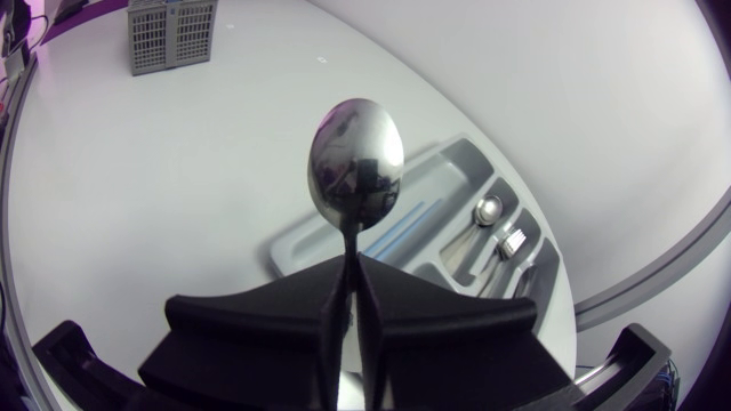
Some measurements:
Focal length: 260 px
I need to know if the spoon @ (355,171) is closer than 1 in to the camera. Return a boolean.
false
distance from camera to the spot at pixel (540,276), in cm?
It's 32.7 cm away.
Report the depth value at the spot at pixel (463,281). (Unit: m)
About 0.260 m.
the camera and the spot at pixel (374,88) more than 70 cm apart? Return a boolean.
false
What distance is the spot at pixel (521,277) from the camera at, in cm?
The depth is 32.9 cm.
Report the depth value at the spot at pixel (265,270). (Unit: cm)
Depth: 21.7 cm.
